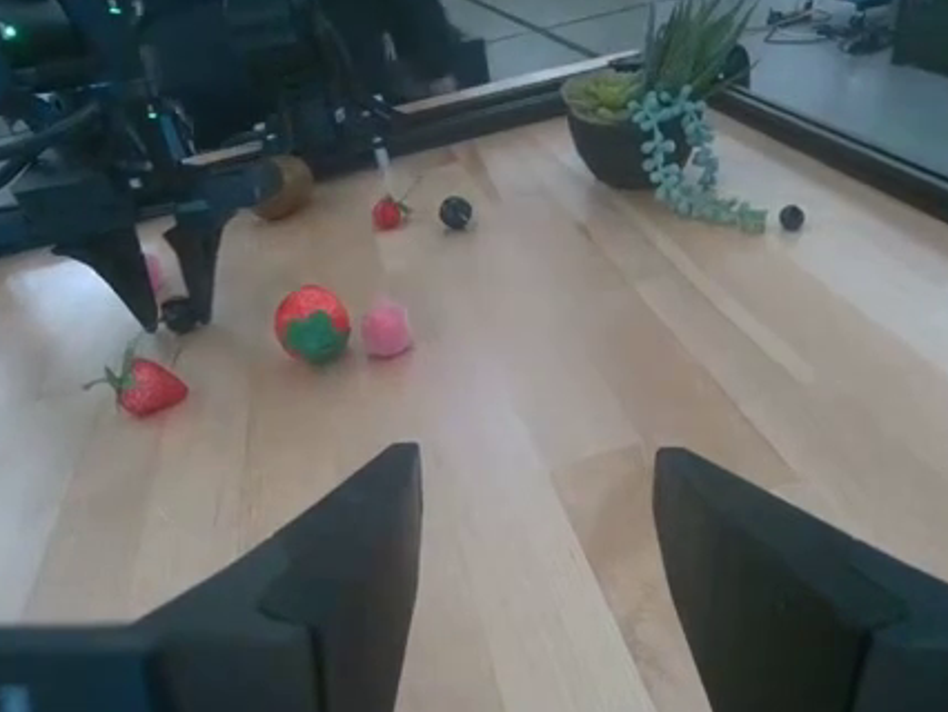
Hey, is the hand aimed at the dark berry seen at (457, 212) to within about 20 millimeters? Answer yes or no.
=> No.
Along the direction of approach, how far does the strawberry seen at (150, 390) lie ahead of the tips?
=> Roughly 27.4 centimeters.
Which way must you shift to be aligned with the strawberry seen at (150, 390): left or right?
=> Left.
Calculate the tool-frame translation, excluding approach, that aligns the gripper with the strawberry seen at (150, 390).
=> Left: 19.1 centimeters; down: 9.7 centimeters.
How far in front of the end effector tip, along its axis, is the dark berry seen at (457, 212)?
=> Roughly 44.1 centimeters.
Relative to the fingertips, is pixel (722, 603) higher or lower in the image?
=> Lower.
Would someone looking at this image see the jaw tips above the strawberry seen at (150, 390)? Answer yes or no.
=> No.
